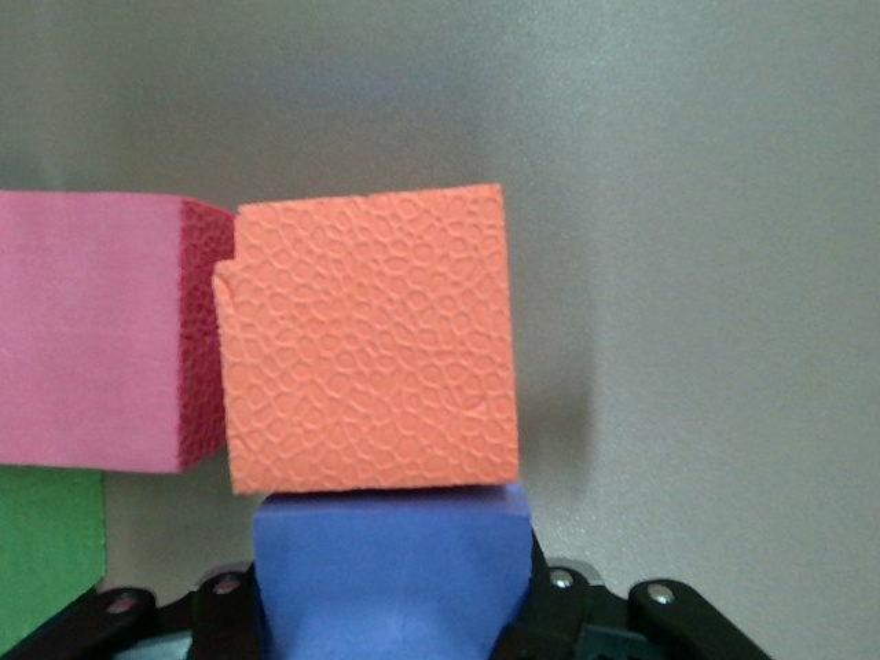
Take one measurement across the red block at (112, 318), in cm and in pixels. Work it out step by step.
Real span ≈ 5.8 cm
Endpoints: (108, 469), (117, 194)
Span in pixels = √((117 - 108)² + (469 - 194)²) = 275 px
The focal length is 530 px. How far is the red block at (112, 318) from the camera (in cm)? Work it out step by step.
Depth = focal length · real span / span in pixels = 530 · 5.8 / 275 = 11.2 cm
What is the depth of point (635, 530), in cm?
16.5
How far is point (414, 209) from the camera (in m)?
0.102
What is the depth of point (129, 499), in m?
0.174
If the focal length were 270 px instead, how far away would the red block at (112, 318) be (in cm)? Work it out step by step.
Depth = focal length · real span / span in pixels = 270 · 5.8 / 275 = 5.7 cm
